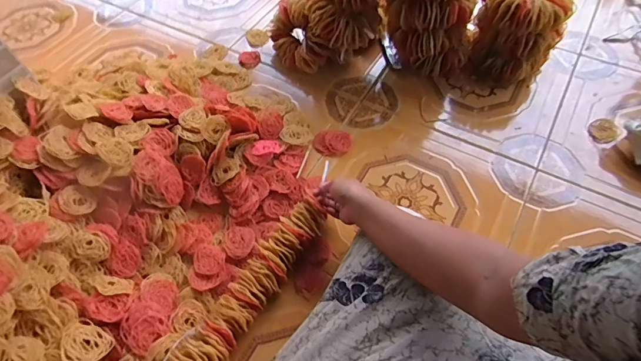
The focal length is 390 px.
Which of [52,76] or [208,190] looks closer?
[208,190]

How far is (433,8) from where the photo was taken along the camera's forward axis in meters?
0.800

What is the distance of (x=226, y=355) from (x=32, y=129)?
53.7 centimetres

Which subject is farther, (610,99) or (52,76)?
(52,76)

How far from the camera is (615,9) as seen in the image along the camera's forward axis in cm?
102.8

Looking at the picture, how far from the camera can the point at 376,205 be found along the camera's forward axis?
1.889ft

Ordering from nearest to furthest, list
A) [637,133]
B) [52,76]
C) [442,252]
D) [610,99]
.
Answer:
1. [442,252]
2. [637,133]
3. [610,99]
4. [52,76]

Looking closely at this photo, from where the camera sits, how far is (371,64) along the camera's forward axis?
1038 mm

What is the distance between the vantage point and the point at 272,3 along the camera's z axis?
115.8 cm

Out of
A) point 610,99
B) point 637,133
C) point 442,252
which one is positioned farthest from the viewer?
point 610,99

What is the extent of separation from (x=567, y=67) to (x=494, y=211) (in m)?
0.481

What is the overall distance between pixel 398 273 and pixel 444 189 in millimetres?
284

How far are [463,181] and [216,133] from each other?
0.506 m

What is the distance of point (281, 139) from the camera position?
32.30 inches

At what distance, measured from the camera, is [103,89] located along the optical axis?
0.855 meters

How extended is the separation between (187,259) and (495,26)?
78.9 centimetres

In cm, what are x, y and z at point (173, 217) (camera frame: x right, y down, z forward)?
(-28.3, 7.1, 74.8)

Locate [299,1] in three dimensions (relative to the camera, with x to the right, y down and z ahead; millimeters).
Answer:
(-50, -425, 918)

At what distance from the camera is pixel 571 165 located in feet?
2.529

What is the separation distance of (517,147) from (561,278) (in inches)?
21.56

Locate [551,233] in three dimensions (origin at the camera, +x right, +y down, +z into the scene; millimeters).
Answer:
(421, 96, 704)

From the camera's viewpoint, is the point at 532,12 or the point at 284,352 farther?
the point at 532,12

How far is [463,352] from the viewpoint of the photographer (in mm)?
478
